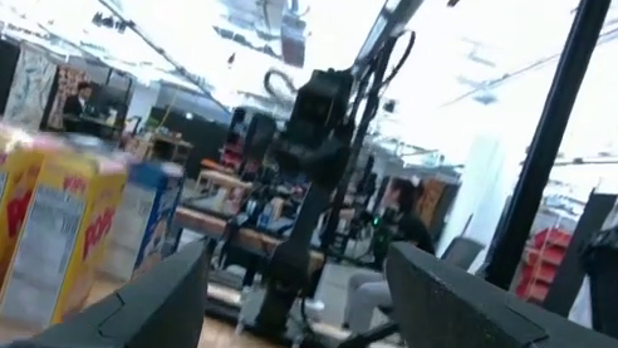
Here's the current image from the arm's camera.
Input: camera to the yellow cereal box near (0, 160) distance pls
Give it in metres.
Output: 0.273 m
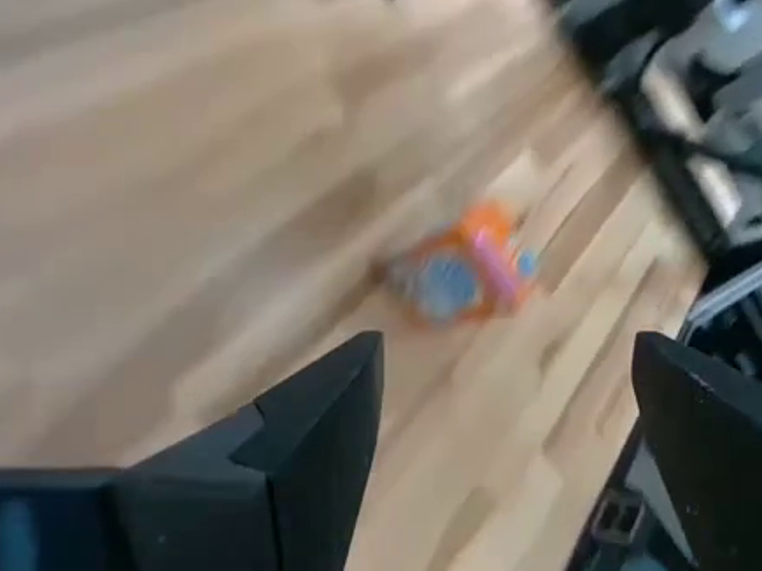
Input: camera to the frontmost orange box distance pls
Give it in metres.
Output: 0.419 m
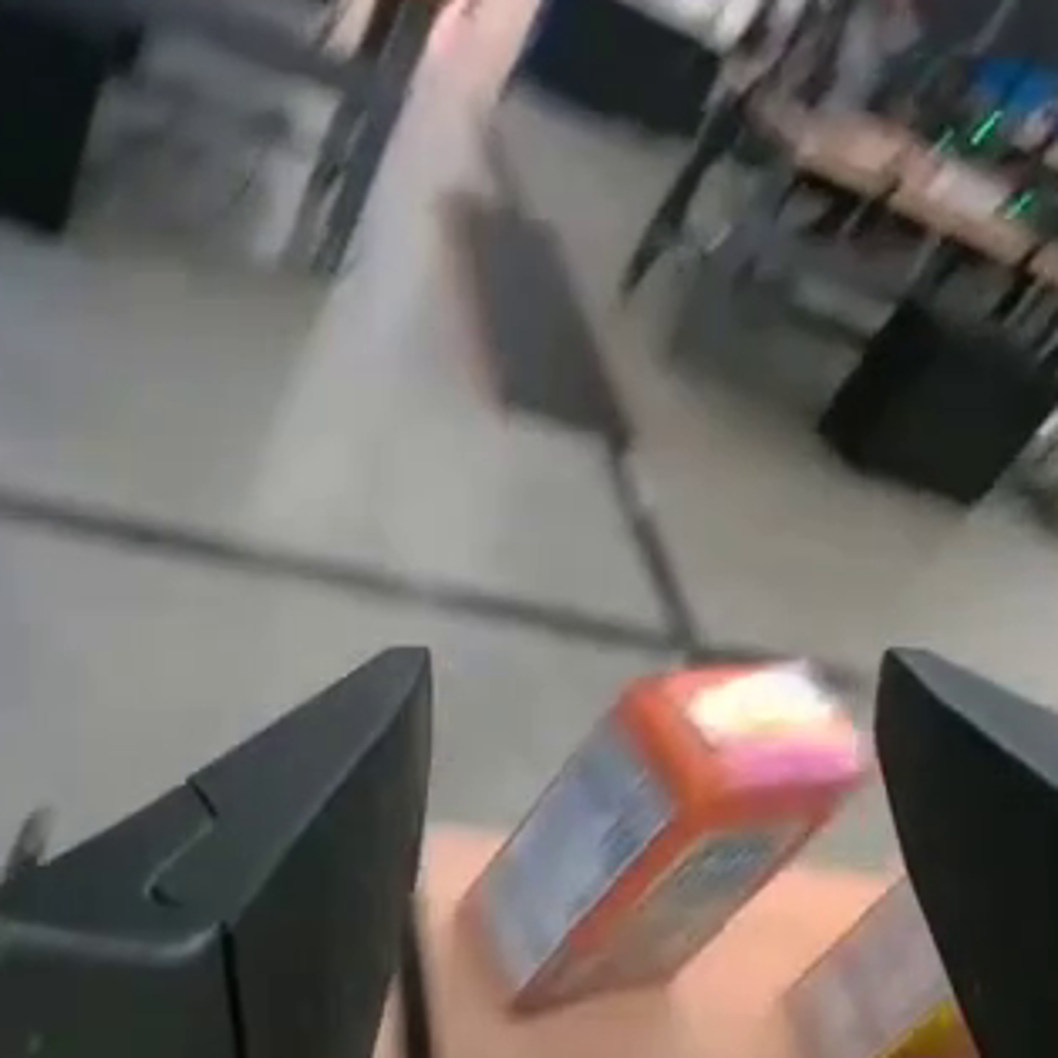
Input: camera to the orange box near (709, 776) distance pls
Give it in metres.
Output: 0.287 m
